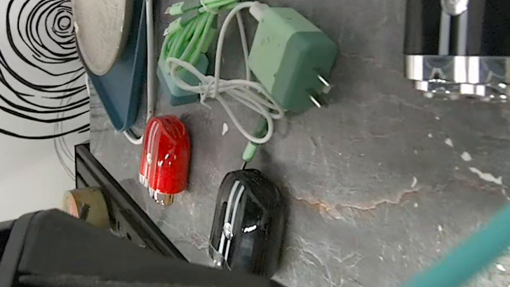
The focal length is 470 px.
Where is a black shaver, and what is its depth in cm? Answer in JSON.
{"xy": [247, 221], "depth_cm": 30.3}
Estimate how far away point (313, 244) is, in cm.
29.1
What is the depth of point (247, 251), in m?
0.30
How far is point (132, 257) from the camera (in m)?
0.13
